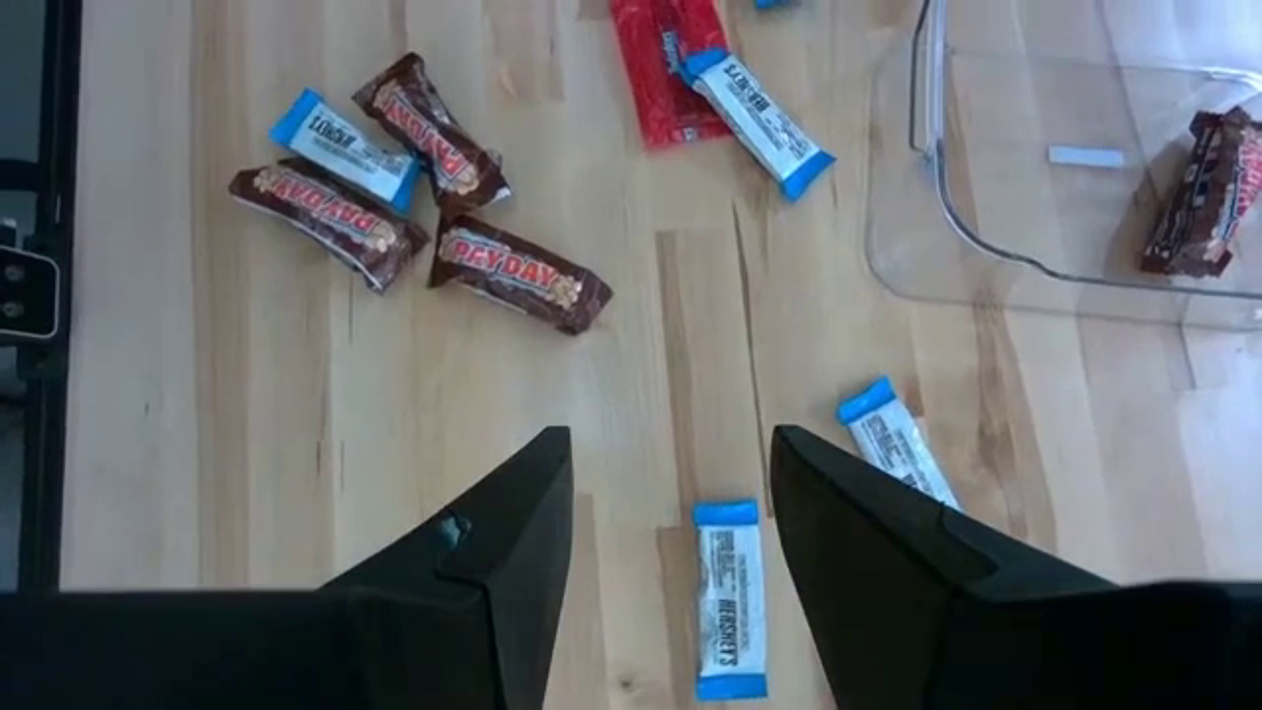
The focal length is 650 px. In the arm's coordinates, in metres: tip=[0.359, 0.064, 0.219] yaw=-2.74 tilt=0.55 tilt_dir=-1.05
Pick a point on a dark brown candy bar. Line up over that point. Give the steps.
Dark brown candy bar: at (488, 259)
Where the gripper would land: (677, 467)
Gap right in the picture ≈ -0.095 m
Gap up in the picture ≈ 0.103 m
Picture right, in the arm's axes = (cos(yaw), sin(yaw)) = (cos(-2.74), sin(-2.74)) = (-0.920, -0.391)
Picture up, in the arm's axes = (-sin(yaw), cos(yaw)) = (0.391, -0.920)
Move = gap right · picture right + gap up · picture up = -0.095 · (-0.920, -0.391) + 0.103 · (0.391, -0.920) = (0.128, -0.058) m
New position = tip + move = (0.359, 0.064) + (0.128, -0.058) = (0.487, 0.006) m
Length of the move = √(0.128² + (-0.058)²) = 0.141 m
Already lined up (within 0.02 m)? 0.141 ≥ 0.02, so no
